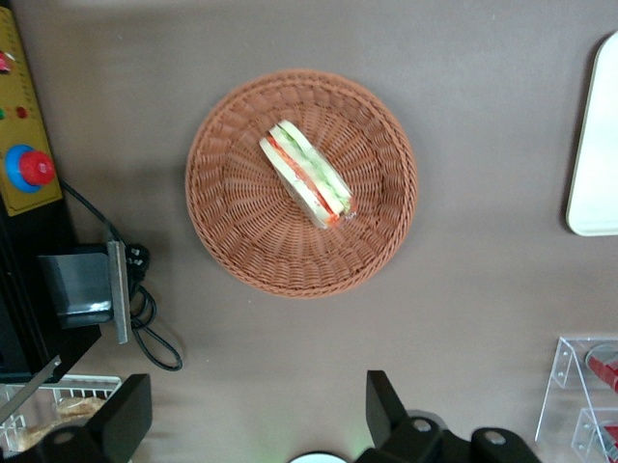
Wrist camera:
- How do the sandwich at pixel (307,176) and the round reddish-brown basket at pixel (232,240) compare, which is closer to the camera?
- The sandwich
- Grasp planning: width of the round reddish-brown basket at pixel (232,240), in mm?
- 290 millimeters
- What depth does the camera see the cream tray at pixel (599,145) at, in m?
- 0.49 meters
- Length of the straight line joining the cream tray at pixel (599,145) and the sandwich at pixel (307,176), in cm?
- 40 centimeters
